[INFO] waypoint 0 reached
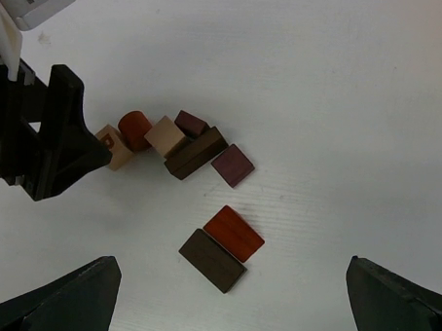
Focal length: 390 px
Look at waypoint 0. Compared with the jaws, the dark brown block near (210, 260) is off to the left.
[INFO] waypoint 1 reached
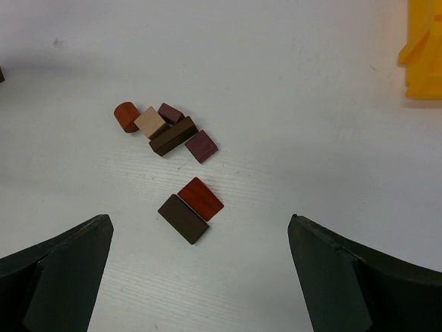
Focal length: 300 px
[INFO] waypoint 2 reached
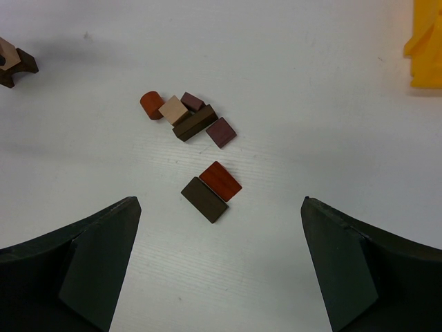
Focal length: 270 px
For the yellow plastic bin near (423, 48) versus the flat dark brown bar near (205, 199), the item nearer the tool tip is the flat dark brown bar.
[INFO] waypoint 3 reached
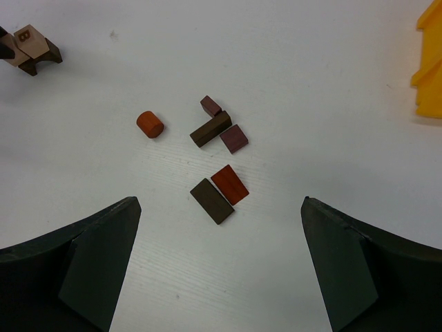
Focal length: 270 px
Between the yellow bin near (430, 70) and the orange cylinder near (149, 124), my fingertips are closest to the orange cylinder.
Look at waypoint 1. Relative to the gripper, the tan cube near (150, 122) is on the left.
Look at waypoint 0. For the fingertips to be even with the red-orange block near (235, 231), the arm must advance 5.1 inches.
